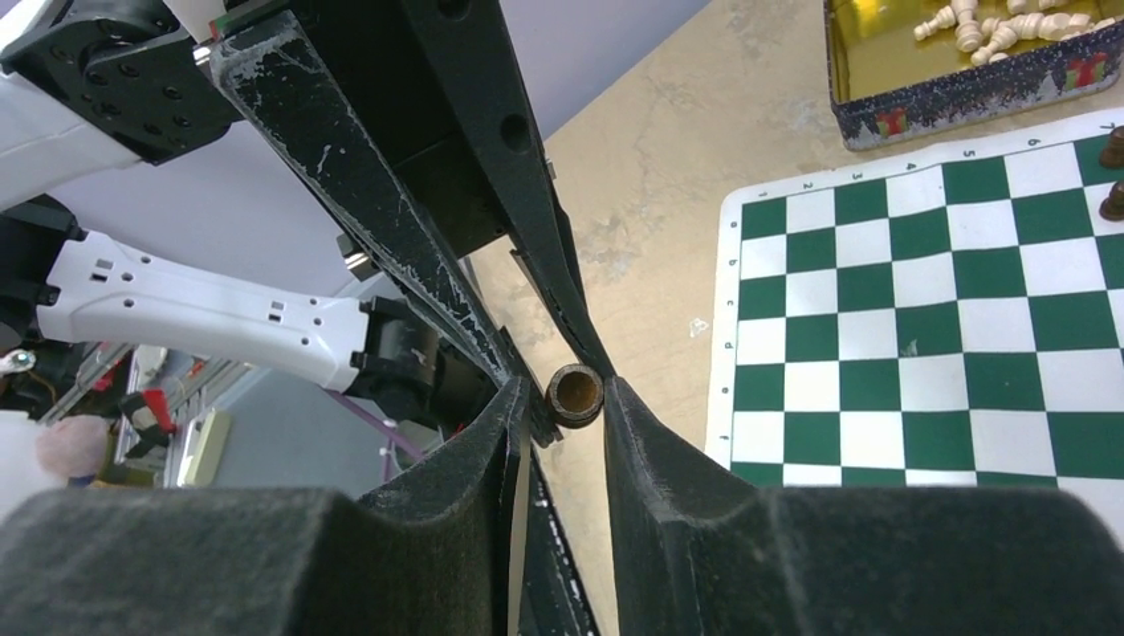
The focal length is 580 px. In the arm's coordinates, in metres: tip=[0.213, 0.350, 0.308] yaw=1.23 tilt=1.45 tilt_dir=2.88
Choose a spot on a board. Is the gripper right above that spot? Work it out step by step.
Board: pixel (919, 354)
Where the gripper would land: (821, 549)
Offset right in the picture ≈ 0.086 m
Offset up in the picture ≈ 0.113 m
Picture right, in the arm's axes = (cos(yaw), sin(yaw)) = (cos(1.23), sin(1.23)) = (0.334, 0.942)
Picture up, in the arm's axes = (-sin(yaw), cos(yaw)) = (-0.942, 0.334)
Move = offset right × picture right + offset up × picture up = 0.086 × (0.334, 0.942) + 0.113 × (-0.942, 0.334) = (-0.078, 0.119) m
New position = tip + move = (0.213, 0.350) + (-0.078, 0.119) = (0.135, 0.469) m
Length of the move = √((-0.078)² + 0.119²) = 0.142 m
Lined up (within 0.02 m)? 0.142 ≥ 0.02, so no
